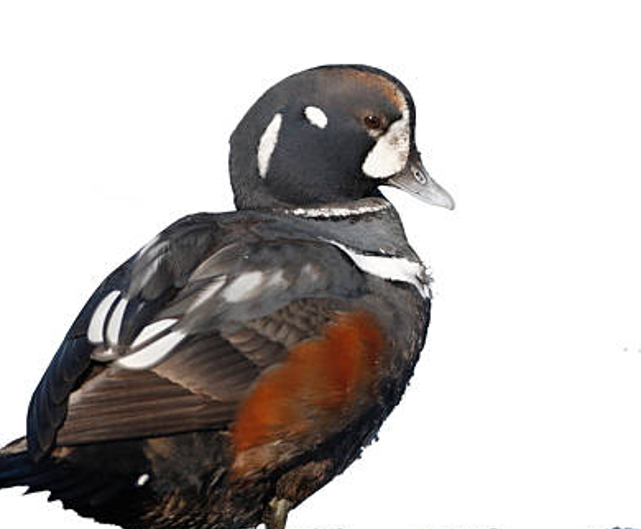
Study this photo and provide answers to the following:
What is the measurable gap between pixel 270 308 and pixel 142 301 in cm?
48

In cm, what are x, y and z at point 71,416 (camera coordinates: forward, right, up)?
(525, -86, -53)

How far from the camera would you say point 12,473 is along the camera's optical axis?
535cm

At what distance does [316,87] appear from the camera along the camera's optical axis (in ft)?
20.1

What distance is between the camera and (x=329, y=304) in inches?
217

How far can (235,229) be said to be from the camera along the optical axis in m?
5.78

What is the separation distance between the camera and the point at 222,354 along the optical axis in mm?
5331

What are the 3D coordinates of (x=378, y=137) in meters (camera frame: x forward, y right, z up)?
(6.16, 0.24, 0.51)

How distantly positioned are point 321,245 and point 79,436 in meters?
1.16

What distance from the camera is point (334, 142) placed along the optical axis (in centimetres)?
609

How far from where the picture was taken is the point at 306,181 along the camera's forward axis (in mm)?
6109

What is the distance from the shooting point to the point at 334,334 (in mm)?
5470

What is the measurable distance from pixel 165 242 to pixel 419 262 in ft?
3.42

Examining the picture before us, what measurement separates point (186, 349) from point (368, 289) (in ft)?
2.51

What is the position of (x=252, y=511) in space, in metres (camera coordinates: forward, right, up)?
(5.63, -0.25, -0.92)

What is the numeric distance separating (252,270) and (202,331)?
0.32 metres

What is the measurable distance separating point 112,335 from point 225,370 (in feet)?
1.47

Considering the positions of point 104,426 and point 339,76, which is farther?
point 339,76

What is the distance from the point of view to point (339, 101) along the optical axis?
6.09 meters
